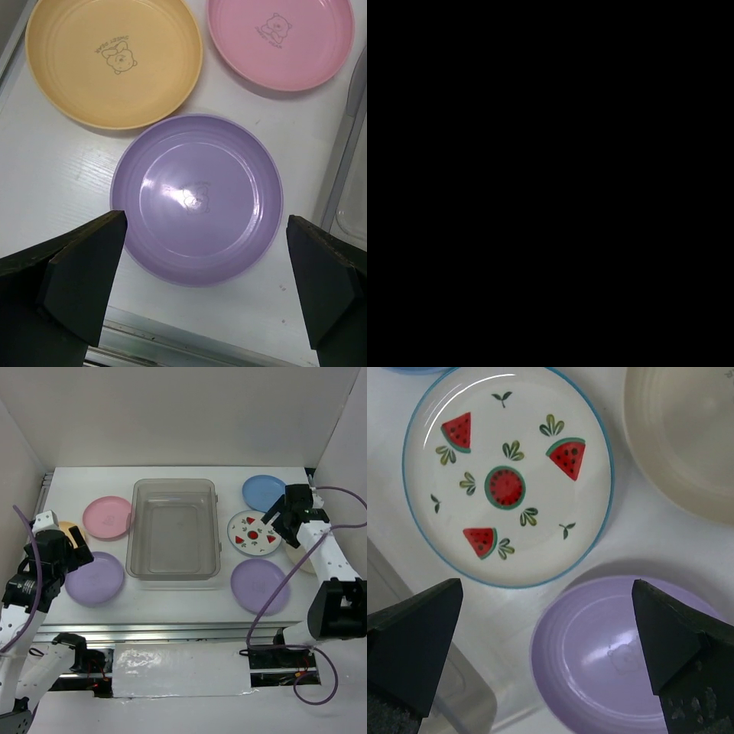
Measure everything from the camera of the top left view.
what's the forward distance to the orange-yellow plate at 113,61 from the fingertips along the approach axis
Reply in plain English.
Along the gripper's pointing direction, the orange-yellow plate at 113,61 lies ahead of the fingertips by 26.7cm.
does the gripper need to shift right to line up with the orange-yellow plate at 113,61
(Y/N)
N
